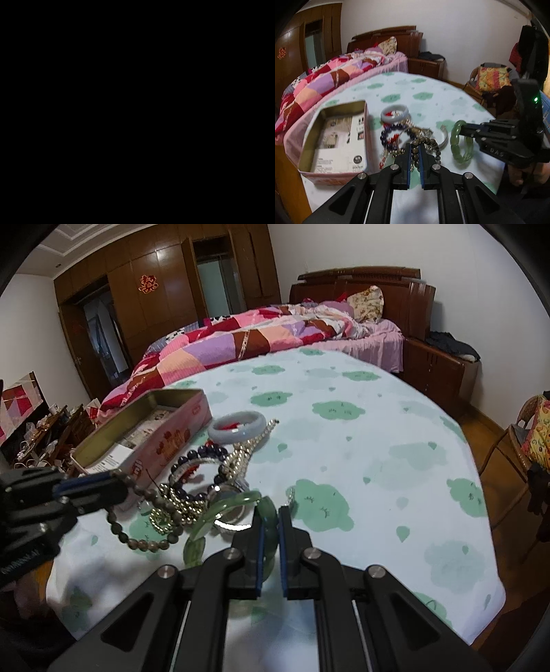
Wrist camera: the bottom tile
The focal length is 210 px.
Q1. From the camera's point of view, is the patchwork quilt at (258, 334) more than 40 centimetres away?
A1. yes

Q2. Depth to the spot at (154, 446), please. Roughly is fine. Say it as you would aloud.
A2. twenty-two centimetres

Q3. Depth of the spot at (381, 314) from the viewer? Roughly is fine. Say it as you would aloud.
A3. one hundred nineteen centimetres

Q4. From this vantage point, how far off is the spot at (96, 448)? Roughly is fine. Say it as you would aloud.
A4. twenty-six centimetres

